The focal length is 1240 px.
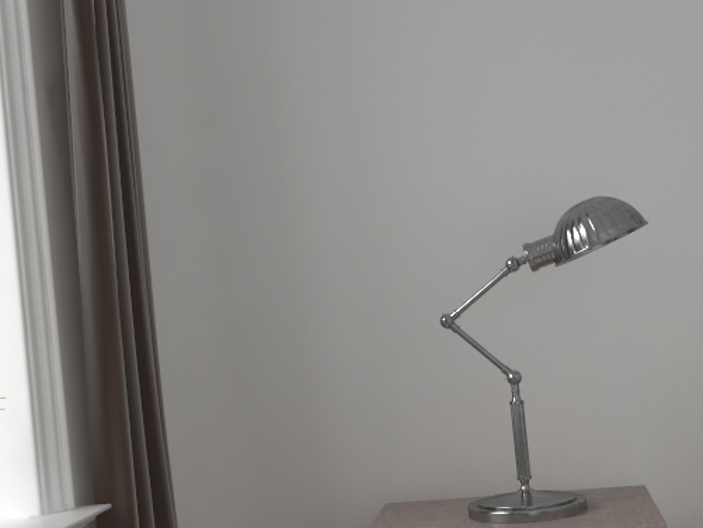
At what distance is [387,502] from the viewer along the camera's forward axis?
3375 millimetres

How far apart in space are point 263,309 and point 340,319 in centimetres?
22

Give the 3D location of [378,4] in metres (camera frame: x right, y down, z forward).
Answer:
(0.07, -0.71, 3.41)

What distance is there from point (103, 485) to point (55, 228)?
0.59 metres

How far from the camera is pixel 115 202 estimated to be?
288 centimetres

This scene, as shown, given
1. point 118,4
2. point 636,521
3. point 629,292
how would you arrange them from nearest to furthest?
point 636,521
point 118,4
point 629,292

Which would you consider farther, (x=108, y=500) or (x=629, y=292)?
(x=629, y=292)

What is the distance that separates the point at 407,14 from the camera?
340 centimetres

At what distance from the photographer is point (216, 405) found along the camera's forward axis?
3449 millimetres

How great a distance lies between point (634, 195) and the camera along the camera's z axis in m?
3.30

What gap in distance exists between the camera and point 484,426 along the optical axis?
334 centimetres

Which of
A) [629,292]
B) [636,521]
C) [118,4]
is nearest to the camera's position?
[636,521]

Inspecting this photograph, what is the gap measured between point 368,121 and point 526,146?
0.43 m

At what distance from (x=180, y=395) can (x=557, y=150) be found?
1232 millimetres

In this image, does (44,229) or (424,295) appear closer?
(44,229)

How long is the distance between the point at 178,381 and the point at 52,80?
970 millimetres

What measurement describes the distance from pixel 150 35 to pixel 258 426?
113 centimetres

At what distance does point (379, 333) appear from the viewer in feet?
11.1

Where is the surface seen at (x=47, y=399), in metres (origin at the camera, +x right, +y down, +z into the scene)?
(-0.67, 0.30, 2.70)

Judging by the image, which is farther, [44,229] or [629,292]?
[629,292]

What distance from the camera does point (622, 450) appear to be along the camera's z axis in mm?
3288

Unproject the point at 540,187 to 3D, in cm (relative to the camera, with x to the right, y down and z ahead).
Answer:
(50, -20, 333)

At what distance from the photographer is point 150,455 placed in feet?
9.66
